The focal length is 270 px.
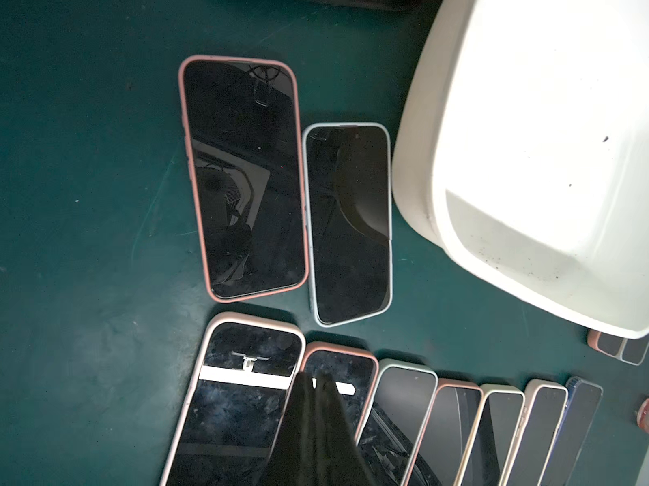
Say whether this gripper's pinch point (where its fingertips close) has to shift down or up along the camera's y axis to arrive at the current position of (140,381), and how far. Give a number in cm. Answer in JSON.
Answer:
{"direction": "down", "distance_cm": 4.0}

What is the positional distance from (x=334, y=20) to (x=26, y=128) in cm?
20.1

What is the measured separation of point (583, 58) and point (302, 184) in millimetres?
312

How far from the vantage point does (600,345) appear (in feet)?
1.287

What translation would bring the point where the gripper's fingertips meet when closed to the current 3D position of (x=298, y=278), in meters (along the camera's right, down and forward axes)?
(-0.017, -0.023, 0.113)

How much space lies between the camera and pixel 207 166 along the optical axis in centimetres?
17.4

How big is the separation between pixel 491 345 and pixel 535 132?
219 mm

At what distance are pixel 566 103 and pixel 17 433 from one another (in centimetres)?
53.0

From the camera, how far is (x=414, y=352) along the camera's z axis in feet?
0.897

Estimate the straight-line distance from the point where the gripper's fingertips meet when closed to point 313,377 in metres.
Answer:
0.141

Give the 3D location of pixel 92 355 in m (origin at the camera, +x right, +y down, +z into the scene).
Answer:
(-0.147, 0.067, 0.169)

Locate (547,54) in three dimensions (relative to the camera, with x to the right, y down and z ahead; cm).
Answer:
(21.8, -17.4, 26.9)

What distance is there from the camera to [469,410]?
0.304 metres

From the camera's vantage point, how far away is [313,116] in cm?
20.0

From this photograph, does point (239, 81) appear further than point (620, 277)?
No

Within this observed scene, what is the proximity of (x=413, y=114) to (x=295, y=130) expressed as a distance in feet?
0.290

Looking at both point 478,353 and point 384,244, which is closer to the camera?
point 384,244

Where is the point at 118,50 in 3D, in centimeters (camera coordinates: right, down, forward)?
(-11.9, -10.5, 15.0)

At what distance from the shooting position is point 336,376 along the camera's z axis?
9.18 inches

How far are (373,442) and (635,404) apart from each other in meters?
0.535

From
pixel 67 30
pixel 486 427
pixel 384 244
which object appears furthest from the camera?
pixel 486 427

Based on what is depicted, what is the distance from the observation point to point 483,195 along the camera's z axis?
272 mm

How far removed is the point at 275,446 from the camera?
0.066m

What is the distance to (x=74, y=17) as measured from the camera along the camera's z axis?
141mm

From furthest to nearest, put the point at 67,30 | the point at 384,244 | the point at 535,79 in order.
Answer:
the point at 535,79 → the point at 384,244 → the point at 67,30

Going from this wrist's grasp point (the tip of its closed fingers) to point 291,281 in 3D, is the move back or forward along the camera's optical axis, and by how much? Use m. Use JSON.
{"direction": "forward", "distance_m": 0.112}

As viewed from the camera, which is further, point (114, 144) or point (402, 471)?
point (402, 471)
